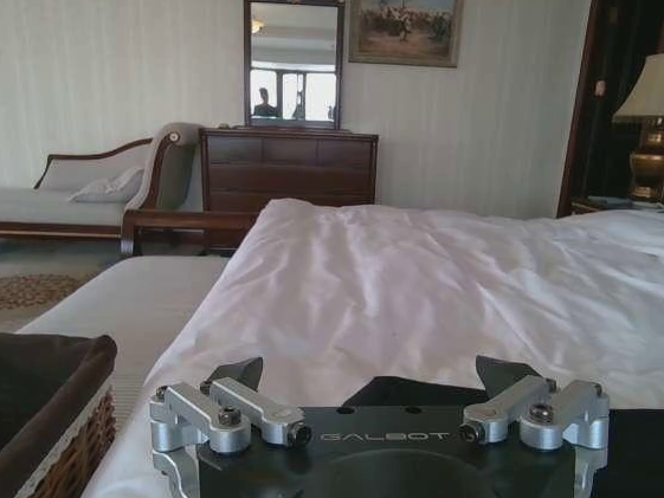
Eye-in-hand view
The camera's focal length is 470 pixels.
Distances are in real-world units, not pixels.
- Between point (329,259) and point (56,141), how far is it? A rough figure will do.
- approximately 3.24 m
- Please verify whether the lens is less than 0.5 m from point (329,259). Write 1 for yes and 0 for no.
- 0
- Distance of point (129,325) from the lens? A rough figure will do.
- approximately 1.04 m
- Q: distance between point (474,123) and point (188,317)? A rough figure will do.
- approximately 3.01 m
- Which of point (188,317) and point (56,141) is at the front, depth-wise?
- point (188,317)
